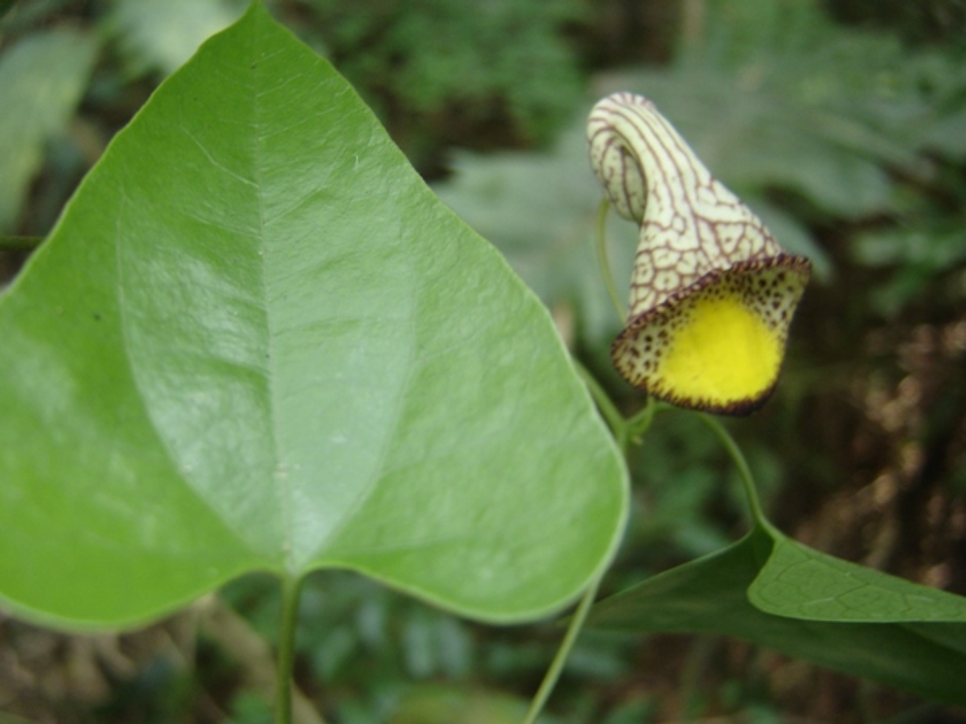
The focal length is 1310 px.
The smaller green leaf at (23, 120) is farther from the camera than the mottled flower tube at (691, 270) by 0.136 m.
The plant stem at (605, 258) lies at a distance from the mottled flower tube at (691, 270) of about 0.018 m.
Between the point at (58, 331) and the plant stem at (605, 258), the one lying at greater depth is the plant stem at (605, 258).
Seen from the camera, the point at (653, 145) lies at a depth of 0.153 m.
